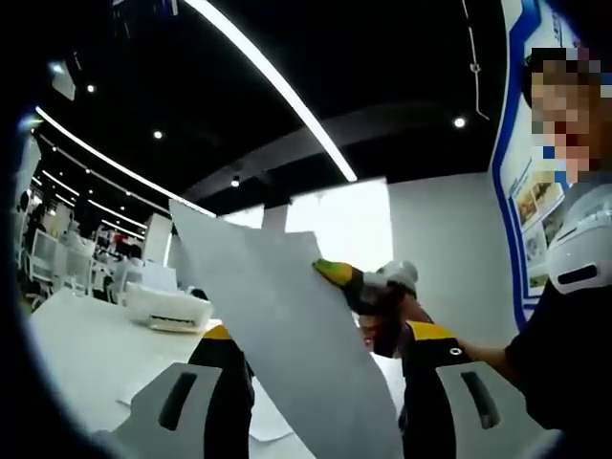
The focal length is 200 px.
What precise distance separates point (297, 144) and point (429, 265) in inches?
87.20

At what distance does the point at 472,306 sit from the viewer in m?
1.745

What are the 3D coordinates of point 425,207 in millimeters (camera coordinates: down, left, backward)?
(-294, -1355, -2464)

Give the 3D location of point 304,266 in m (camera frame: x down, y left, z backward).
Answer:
(0.043, 0.023, -0.238)

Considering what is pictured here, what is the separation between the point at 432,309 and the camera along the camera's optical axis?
6.427 feet

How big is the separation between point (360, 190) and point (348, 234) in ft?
2.290

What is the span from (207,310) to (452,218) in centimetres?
269.7

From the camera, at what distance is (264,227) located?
11.774ft

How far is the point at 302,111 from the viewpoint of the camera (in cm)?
159.9

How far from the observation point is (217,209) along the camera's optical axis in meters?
4.475

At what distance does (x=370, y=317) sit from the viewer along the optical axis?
26.9cm

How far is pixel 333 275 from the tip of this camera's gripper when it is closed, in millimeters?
125

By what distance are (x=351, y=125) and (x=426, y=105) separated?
3.053ft

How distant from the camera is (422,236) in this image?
2343mm

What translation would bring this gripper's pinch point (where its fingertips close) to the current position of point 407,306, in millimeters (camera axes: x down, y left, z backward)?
(60, -123, -134)

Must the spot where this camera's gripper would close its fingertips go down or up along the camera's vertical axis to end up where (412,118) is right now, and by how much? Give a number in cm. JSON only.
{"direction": "up", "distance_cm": 134.2}

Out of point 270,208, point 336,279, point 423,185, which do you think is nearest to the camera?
point 336,279

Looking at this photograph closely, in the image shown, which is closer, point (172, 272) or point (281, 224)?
point (172, 272)

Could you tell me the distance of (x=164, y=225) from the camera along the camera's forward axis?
14.049ft

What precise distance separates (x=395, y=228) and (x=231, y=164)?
2591mm

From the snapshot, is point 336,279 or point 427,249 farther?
point 427,249

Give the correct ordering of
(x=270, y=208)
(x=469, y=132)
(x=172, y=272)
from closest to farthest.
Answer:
1. (x=172, y=272)
2. (x=469, y=132)
3. (x=270, y=208)

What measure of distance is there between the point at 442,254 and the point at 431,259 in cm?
15.0

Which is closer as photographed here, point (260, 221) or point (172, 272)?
point (172, 272)

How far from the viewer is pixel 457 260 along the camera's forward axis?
6.662 ft

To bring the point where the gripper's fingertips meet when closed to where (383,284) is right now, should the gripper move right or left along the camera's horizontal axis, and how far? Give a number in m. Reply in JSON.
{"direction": "right", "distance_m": 0.084}

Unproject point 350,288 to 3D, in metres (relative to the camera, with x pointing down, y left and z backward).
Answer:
(0.075, -0.034, -0.251)
